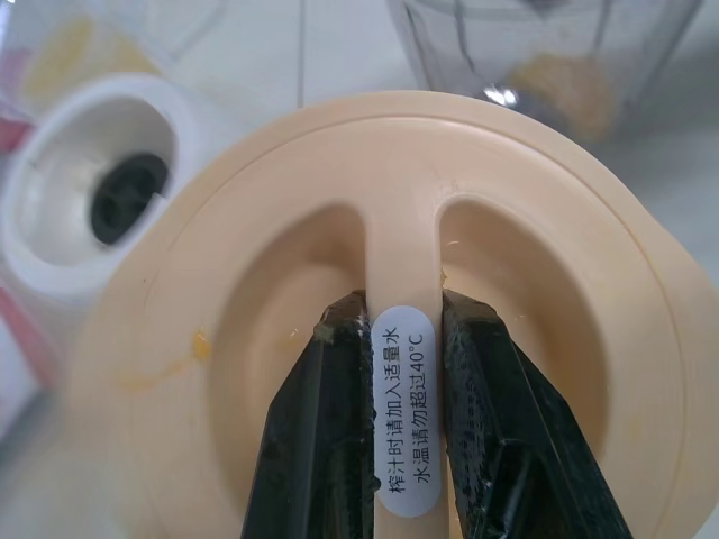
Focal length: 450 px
- Say the depth of the lid near (x=449, y=225). Give it in cm. Number only.
= 10.7
- i need the depth for point (x=465, y=203)
Give it in cm. Number only.
= 10.3
- camera to point (x=107, y=331) distance pls
Give it in cm. Number only.
= 10.4
